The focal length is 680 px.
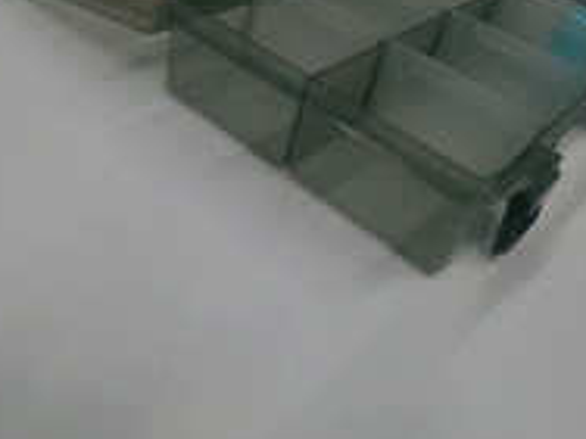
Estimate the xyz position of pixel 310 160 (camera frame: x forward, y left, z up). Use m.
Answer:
(0.230, -0.005, 0.020)

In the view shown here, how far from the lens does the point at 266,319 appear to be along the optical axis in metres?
0.190

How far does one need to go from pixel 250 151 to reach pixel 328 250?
0.052 meters

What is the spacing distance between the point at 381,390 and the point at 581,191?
0.140 meters

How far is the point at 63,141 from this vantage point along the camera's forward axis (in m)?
0.225

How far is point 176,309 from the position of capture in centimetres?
18.5

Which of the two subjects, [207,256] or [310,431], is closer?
[310,431]

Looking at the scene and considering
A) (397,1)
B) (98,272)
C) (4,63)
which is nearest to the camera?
(98,272)

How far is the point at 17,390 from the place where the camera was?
15.6 cm

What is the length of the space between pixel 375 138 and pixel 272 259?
4.8cm

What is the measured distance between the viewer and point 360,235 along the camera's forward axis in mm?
225

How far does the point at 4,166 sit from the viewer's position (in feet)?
0.691

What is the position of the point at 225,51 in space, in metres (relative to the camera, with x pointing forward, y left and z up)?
(0.225, 0.023, 0.057)

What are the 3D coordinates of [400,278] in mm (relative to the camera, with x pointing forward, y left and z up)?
(215, -33, -18)

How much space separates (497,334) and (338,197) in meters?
0.065

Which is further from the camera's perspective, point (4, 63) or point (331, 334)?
point (4, 63)

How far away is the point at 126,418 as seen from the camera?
15.9 cm

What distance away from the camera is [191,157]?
0.235m

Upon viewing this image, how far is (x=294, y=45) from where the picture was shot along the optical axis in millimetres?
267

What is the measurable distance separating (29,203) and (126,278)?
4.2cm

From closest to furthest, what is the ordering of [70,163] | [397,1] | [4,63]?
[70,163] → [4,63] → [397,1]

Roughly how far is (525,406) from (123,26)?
21.7 centimetres
